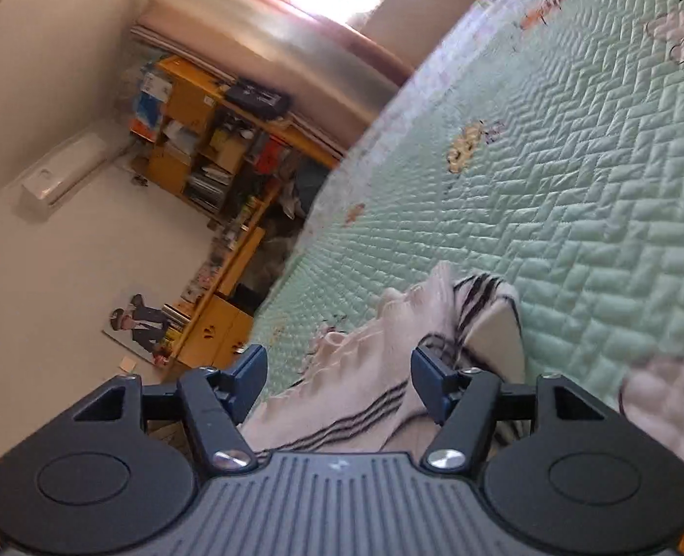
Q1. which of the spot at (x=109, y=187) and the spot at (x=542, y=122) does the camera see from farther away
1: the spot at (x=542, y=122)
2: the spot at (x=109, y=187)
A1. 2: the spot at (x=109, y=187)

Q2. Tell me if the spot at (x=159, y=305) is nearer to the camera than 4 metres.
1: No
2: Yes
A2. 2: Yes

Q3. Please determine how far apart the spot at (x=109, y=187) and the spot at (x=88, y=157) are.
1: 0.17 metres
2: 0.31 metres
A3. 2: 0.31 metres

Q4. How far does the camera sit from the spot at (x=245, y=232)?
1: 1.29 metres
2: 2.14 metres
A4. 2: 2.14 metres

